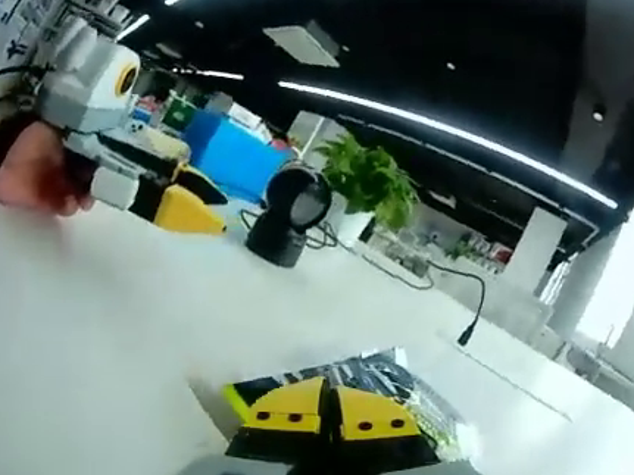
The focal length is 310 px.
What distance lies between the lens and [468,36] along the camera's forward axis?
2.187m

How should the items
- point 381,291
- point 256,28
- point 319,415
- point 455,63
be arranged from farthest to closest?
point 256,28 → point 455,63 → point 381,291 → point 319,415

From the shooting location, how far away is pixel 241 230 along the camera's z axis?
1.654 feet

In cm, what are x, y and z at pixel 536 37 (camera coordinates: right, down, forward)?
(173.0, -163.9, 166.3)

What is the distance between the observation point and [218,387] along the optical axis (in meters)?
0.160

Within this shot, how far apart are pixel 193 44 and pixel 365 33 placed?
3869 millimetres

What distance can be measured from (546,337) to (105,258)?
9.944 ft

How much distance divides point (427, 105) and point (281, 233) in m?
4.147

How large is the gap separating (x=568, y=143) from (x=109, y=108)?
12.858 feet

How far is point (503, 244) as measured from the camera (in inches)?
191.40

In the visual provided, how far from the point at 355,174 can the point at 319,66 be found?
427.7cm

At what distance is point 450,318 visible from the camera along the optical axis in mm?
641

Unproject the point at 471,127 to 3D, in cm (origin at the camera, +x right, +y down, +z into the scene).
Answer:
(206.2, -150.1, 365.8)

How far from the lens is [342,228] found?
0.948m

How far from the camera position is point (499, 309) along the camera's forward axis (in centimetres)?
99.3

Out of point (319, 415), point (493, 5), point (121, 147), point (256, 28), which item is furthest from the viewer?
point (256, 28)

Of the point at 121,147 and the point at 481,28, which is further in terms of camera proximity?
the point at 481,28

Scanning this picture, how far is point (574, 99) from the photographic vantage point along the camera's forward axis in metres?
1.942

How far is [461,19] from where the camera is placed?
2051 mm

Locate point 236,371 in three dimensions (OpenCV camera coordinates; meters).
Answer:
(-0.053, 0.085, 0.183)

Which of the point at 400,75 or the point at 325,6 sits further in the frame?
the point at 400,75

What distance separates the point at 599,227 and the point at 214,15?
285.56 inches

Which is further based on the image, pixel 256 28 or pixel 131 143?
pixel 256 28
